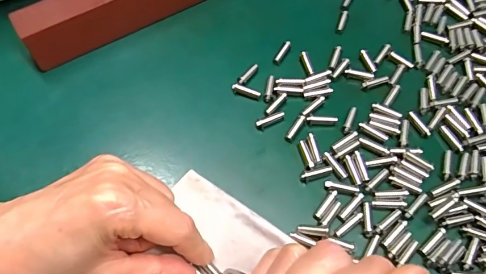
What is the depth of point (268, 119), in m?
0.28
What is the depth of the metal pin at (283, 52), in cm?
31.1
